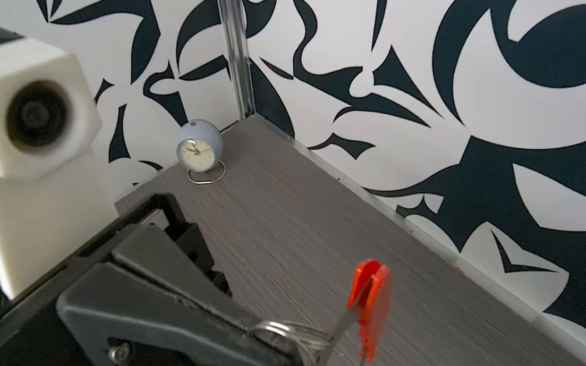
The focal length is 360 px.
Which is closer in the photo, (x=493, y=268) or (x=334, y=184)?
(x=493, y=268)

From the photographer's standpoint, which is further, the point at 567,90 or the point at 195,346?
the point at 567,90

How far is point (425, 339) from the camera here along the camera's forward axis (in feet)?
1.578

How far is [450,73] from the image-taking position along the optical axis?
46.2cm

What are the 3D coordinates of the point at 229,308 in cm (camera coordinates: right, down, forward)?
(-2.2, 3.9, 11.5)

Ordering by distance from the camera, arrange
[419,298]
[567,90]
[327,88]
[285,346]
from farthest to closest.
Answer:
[327,88]
[419,298]
[567,90]
[285,346]

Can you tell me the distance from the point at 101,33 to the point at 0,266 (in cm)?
56.6

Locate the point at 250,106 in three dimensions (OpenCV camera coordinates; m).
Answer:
(-0.105, -0.166, 0.842)

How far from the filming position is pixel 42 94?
104mm

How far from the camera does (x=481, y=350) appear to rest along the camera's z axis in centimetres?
47.1

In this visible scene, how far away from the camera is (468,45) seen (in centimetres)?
42.9

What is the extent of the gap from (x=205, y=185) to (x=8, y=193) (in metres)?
0.573

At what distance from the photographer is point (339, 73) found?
1.966 feet

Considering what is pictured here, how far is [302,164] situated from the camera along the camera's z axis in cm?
70.4

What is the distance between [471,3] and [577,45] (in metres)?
0.107

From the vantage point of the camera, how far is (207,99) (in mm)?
791

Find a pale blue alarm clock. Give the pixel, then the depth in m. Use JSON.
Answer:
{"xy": [200, 149], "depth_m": 0.640}

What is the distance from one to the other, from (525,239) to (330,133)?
0.347m
